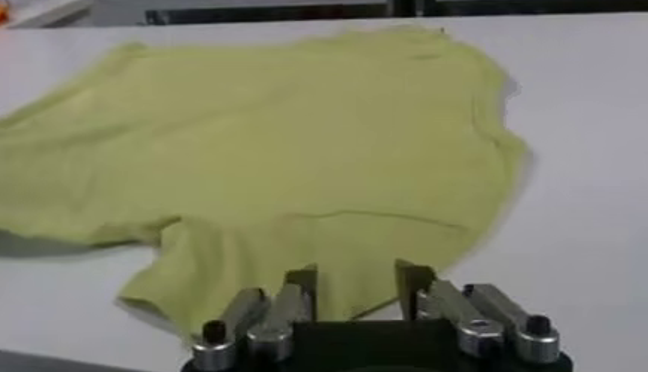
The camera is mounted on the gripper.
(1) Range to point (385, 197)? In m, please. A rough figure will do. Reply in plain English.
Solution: From where the picture was taken, point (385, 197) is about 0.35 m away.
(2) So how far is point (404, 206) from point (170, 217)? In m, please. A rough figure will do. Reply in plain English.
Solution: Measured point to point, point (404, 206) and point (170, 217) are 0.16 m apart.
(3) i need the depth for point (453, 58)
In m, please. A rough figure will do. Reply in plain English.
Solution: From the viewpoint of this photo, point (453, 58) is 0.55 m away.
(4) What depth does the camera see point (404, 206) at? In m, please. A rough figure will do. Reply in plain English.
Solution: The z-distance from the camera to point (404, 206) is 0.34 m.
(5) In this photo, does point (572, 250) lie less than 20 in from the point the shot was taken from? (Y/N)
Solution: Y
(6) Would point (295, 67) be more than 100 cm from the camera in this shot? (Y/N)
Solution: N
